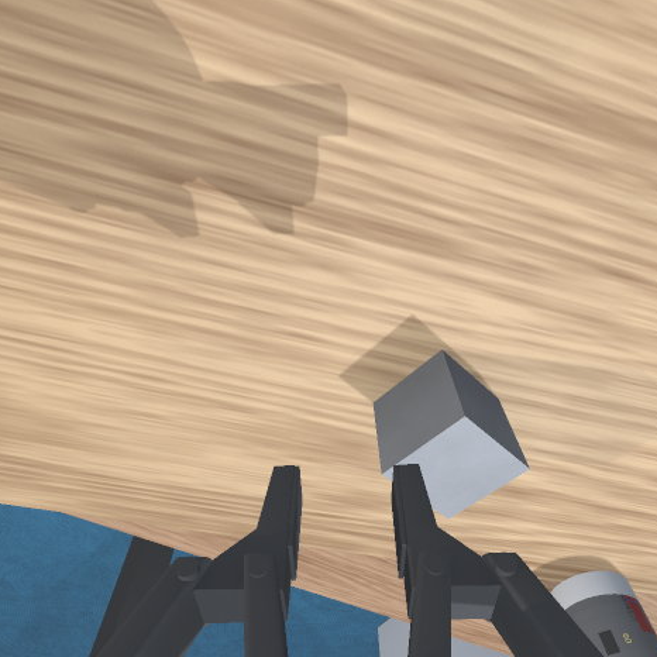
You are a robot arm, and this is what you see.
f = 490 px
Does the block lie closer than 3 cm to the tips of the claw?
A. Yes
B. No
B
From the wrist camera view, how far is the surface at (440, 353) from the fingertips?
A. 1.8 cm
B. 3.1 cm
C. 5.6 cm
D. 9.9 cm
D
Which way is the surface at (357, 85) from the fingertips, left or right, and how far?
Right 0.5 cm
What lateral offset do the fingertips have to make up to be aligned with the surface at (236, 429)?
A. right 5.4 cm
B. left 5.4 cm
B
